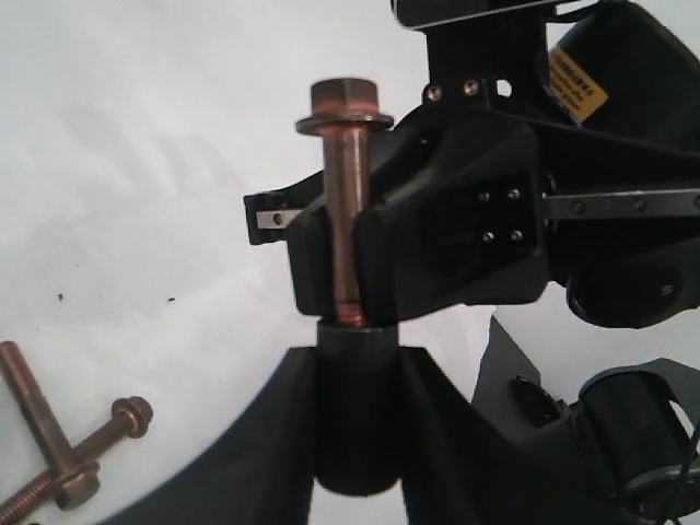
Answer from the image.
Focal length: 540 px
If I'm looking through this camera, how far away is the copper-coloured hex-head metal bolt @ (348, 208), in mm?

Approximately 107 millimetres.

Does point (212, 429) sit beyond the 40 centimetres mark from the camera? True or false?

false

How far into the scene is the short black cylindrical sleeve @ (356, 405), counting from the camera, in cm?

10 centimetres from the camera.

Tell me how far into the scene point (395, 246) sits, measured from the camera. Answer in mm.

It's 112 millimetres away.

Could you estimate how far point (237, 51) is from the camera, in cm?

Approximately 58 centimetres.

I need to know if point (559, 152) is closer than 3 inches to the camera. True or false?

false

